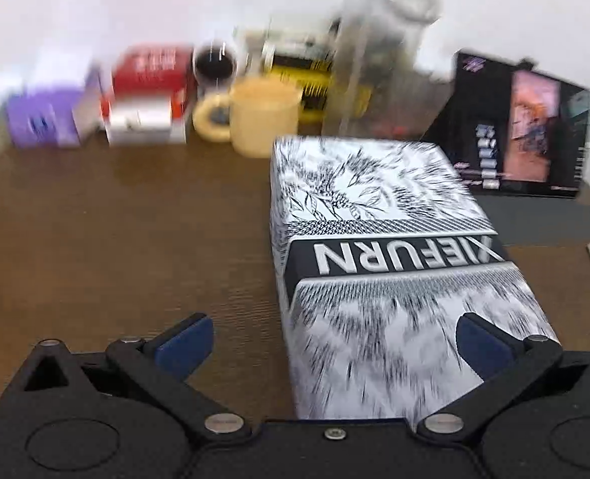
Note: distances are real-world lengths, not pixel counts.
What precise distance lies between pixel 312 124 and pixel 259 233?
226 mm

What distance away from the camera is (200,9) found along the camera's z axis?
1.545ft

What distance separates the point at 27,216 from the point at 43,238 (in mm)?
50

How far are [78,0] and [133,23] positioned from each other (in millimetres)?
106

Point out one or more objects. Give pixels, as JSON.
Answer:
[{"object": "long black-and-white printed cardboard box", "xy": [376, 245]}]

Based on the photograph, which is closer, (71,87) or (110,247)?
(110,247)

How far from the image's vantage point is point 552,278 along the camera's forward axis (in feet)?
1.157

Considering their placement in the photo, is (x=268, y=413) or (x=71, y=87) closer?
(x=268, y=413)

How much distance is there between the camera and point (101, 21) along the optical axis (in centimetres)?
44.5

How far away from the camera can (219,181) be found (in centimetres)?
41.0

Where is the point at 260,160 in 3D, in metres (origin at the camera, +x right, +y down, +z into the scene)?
(-0.042, -0.095, 0.445)

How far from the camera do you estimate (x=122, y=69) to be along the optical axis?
0.432 metres

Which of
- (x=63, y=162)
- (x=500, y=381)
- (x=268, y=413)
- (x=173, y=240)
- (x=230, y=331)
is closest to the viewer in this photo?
(x=500, y=381)

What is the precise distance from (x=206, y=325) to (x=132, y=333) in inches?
6.94

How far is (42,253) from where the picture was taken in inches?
12.20

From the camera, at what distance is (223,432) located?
0.199 ft

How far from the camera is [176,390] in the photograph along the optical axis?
7.3 centimetres

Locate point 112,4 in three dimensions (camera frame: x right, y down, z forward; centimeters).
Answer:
(-28.3, -34.5, 43.1)
